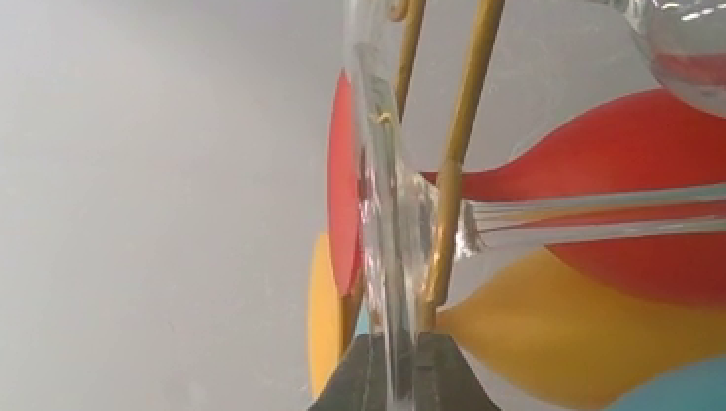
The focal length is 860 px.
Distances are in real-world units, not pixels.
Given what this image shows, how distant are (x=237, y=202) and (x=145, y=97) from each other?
8.0 centimetres

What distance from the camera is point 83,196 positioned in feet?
1.646

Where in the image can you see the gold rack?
[484, 24]

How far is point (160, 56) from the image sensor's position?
506mm

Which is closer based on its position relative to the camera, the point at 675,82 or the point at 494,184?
the point at 675,82

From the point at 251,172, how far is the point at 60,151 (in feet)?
0.356

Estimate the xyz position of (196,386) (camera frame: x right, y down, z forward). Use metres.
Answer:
(-0.097, 0.106, 0.503)

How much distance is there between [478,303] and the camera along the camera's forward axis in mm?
343

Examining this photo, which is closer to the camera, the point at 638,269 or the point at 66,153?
the point at 638,269

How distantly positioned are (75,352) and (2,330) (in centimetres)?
4.2

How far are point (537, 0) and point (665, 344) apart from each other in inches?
10.71

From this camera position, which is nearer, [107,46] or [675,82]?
[675,82]

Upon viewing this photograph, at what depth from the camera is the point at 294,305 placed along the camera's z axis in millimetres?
508

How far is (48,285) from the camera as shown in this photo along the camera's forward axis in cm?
49.9

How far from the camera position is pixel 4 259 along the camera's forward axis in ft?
1.635

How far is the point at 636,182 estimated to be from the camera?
26.7 cm

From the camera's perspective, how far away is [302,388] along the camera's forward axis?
1.663 ft

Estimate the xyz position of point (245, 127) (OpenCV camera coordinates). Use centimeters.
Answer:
(-6.8, -4.5, 50.8)
